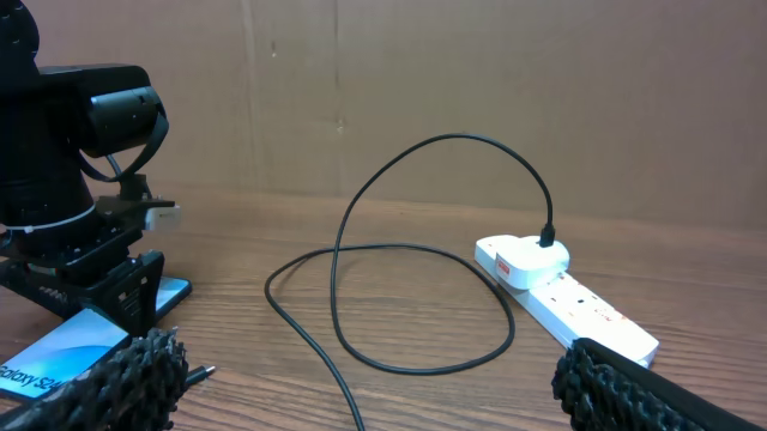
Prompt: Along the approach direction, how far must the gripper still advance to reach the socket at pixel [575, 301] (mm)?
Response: ~224 mm.

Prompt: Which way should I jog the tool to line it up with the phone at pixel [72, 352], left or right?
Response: Left.

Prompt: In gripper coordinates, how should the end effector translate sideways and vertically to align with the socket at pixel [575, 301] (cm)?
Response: 18.1 cm to the right, 15.3 cm down.

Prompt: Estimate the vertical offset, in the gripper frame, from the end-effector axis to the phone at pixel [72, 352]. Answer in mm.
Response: 171 mm down.

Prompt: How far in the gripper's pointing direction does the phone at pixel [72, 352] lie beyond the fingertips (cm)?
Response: ~17.4 cm.

